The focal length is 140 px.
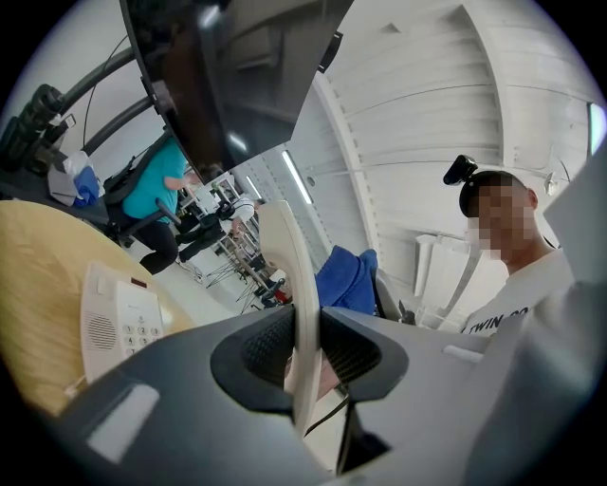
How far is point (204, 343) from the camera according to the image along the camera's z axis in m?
0.049

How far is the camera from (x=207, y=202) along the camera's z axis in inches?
86.46

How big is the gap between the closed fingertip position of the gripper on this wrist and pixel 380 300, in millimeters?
103

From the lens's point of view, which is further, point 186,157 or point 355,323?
point 186,157

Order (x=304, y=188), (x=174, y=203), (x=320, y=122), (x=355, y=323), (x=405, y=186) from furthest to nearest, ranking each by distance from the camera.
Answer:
1. (x=304, y=188)
2. (x=320, y=122)
3. (x=405, y=186)
4. (x=174, y=203)
5. (x=355, y=323)

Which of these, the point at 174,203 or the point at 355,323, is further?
the point at 174,203

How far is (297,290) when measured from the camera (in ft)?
0.340

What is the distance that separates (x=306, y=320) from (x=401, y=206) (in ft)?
7.609

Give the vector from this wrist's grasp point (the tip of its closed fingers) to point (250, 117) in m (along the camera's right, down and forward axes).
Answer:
(-0.271, -0.629, 0.432)

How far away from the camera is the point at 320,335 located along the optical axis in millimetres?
97

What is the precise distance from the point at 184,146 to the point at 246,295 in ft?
11.615

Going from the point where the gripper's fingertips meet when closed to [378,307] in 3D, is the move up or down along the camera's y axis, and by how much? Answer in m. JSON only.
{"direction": "down", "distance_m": 0.038}

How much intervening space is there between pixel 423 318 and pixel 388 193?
121.22 inches

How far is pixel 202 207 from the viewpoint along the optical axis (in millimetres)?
2135

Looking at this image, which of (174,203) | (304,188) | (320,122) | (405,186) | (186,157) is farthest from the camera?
(304,188)

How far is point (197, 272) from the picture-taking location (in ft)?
6.929

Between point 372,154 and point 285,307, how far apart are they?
220.8 cm

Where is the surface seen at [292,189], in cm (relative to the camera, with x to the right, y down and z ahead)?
(-36.6, -134.4, 390.3)

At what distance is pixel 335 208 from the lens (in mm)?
3087

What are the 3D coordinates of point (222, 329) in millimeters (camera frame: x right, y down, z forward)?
(-44, 50, 62)

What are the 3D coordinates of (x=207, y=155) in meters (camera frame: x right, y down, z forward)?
(-0.486, -0.405, 0.568)

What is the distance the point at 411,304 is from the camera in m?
2.896

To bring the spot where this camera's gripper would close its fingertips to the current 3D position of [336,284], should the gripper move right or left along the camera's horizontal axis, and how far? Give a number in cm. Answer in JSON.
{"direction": "right", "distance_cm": 2.4}

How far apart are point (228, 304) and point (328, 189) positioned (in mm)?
2978

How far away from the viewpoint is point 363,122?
58.20 inches

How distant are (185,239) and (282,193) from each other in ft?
10.285
